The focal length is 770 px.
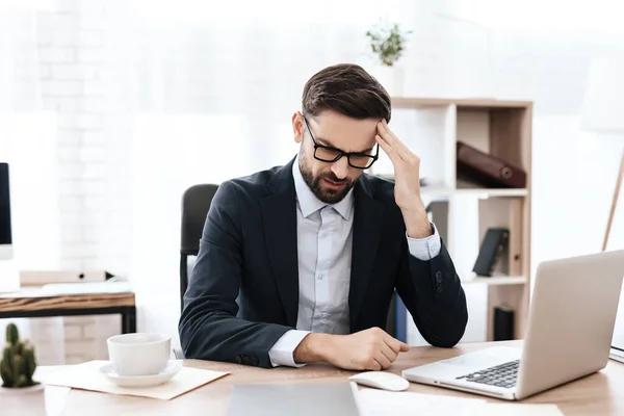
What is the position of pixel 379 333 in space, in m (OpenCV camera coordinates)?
(0.12, 0.22, 1.38)

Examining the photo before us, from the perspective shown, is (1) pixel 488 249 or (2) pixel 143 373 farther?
(1) pixel 488 249

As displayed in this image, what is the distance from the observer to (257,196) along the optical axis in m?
1.77

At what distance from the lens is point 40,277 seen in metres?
2.77

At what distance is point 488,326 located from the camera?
3371mm

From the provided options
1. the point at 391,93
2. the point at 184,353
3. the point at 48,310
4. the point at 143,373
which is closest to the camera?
the point at 143,373

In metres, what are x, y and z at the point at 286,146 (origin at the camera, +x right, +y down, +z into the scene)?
(-0.10, -0.25, 3.17)

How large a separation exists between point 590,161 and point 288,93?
145 centimetres

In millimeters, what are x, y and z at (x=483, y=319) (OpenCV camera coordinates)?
(759, 496, 3416)

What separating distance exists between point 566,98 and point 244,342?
8.36 ft

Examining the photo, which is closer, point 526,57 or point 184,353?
point 184,353

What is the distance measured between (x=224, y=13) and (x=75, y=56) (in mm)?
608

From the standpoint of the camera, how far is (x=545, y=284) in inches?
45.1

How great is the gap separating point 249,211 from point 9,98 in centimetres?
159

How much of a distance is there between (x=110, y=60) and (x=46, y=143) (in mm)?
401

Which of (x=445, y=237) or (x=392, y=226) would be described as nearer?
(x=392, y=226)

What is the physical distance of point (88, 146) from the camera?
2977 mm

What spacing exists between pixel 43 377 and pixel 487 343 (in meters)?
0.87

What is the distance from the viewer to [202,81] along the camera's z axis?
308cm

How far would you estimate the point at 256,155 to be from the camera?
3.13 m

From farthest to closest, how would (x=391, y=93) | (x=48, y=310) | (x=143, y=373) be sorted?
(x=391, y=93)
(x=48, y=310)
(x=143, y=373)

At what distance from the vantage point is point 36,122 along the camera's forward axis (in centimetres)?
294

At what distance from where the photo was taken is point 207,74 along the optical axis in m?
3.09
